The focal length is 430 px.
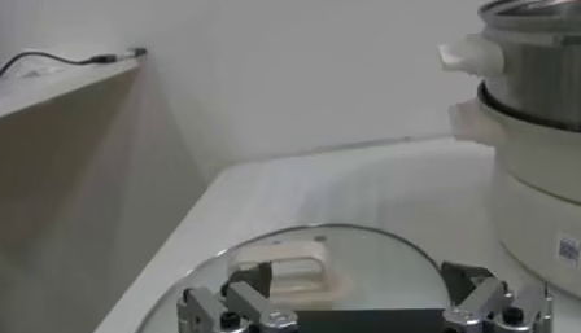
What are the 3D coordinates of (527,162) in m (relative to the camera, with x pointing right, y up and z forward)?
(0.183, 0.003, 0.312)

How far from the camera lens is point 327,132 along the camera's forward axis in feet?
2.40

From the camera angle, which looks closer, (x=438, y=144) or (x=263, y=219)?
(x=263, y=219)

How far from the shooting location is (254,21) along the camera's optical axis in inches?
26.95

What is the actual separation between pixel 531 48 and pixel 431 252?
0.735 ft

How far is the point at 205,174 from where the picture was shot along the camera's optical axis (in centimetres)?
80.8

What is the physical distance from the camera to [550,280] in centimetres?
32.4

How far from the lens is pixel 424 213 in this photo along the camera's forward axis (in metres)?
0.49

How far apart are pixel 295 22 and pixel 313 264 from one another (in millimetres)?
429

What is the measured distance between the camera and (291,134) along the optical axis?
2.446 ft

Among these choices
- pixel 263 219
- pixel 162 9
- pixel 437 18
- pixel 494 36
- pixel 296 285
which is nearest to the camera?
pixel 494 36

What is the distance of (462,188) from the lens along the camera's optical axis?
52.1 centimetres

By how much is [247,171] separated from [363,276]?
362 millimetres

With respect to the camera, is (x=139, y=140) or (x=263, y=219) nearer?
(x=263, y=219)

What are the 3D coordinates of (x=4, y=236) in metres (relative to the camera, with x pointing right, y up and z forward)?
(-0.598, -0.148, 0.957)

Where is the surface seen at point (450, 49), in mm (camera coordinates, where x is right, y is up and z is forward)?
(135, 99, 348)

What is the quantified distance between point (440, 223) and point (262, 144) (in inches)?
15.13

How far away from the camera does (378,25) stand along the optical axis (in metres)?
0.65

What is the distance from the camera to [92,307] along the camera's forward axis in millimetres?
997

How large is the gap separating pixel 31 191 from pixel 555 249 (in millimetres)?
926

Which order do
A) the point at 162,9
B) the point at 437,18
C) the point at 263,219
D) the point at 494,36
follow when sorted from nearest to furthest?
the point at 494,36, the point at 263,219, the point at 437,18, the point at 162,9

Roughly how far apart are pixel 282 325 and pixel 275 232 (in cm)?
35.9

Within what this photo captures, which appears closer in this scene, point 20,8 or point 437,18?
point 437,18
